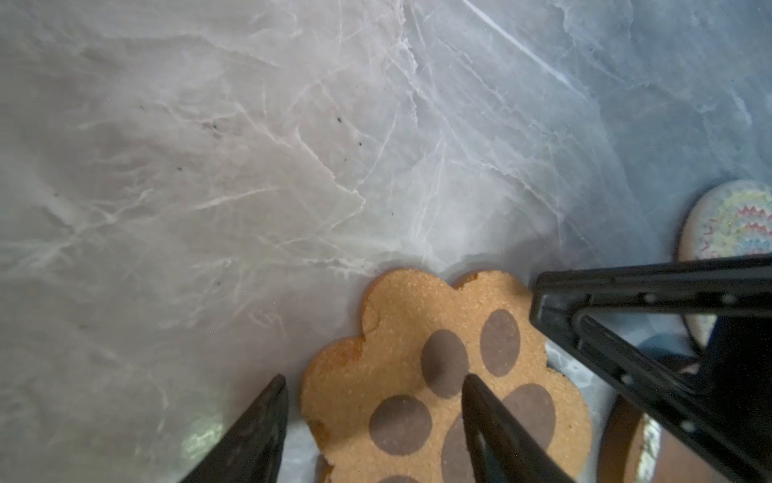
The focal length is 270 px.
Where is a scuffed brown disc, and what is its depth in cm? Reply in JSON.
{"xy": [400, 420], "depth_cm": 10.1}
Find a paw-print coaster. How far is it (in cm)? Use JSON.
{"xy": [382, 383], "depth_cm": 10.1}
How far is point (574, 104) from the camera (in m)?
0.139
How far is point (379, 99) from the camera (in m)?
0.114
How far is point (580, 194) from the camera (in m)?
0.136
